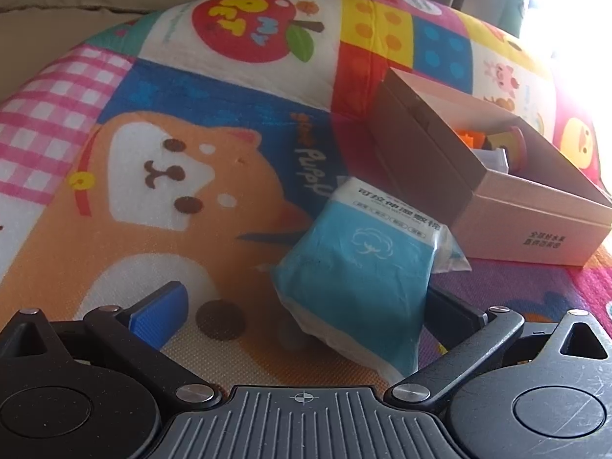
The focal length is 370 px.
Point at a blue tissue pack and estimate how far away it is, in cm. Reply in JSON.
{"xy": [365, 267], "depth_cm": 14.2}
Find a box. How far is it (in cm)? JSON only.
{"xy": [531, 218], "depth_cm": 22.0}
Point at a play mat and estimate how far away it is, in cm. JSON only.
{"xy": [57, 247], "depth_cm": 15.1}
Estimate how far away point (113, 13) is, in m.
0.814
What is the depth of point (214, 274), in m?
0.172
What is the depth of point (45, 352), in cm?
6.4
